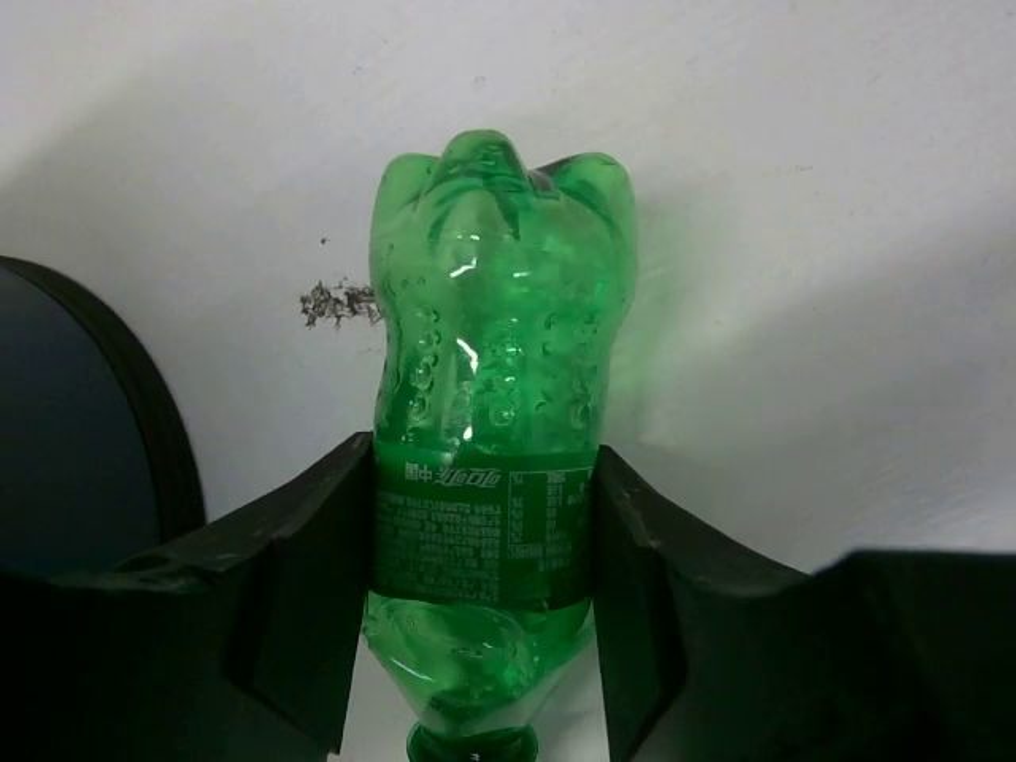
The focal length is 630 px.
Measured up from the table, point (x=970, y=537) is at 0.0 centimeters.
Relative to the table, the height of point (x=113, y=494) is 2.7 centimeters.
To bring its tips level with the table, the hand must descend 2.7 centimeters.
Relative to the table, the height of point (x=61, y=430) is 3.9 centimeters.
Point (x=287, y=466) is 0.0 centimeters above the table.
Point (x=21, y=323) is 2.9 centimeters above the table.
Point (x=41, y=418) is 4.3 centimeters above the table.
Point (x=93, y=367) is 2.2 centimeters above the table.
